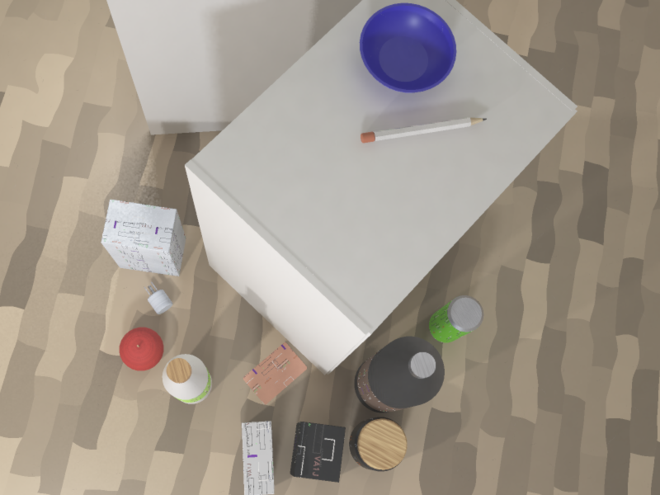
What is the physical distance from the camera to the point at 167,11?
3.103 ft

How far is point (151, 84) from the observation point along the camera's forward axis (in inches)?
44.44

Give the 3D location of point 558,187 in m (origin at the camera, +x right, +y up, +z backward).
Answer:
(0.384, 0.100, -1.353)

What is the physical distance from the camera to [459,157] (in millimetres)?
843

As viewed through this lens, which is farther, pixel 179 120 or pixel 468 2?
pixel 468 2

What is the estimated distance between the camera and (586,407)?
1.269 metres

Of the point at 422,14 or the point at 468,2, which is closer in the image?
the point at 422,14

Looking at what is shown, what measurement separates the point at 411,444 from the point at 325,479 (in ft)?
0.624

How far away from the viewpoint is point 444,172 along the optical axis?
83.7 cm

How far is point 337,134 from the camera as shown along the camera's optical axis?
83.6 centimetres

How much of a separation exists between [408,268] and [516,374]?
0.540m

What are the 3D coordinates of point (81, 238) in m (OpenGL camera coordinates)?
(-0.388, 0.014, -1.258)

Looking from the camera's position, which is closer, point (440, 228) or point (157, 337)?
point (440, 228)

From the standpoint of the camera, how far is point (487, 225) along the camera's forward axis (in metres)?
1.325

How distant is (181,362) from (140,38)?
15.98 inches

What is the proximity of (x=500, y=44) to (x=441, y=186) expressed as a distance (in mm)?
179

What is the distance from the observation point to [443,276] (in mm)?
1298
